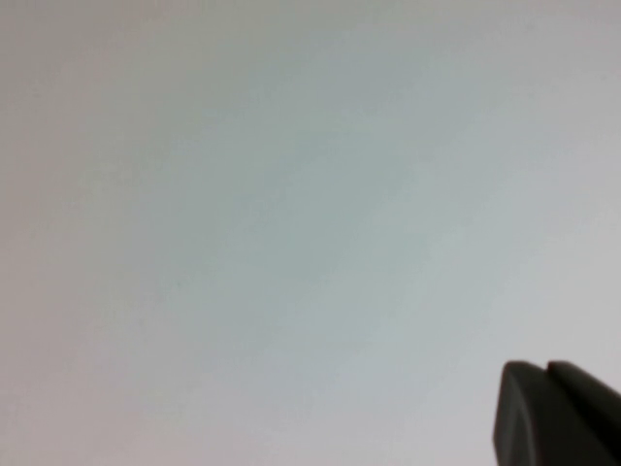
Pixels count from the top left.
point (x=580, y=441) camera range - 3 in
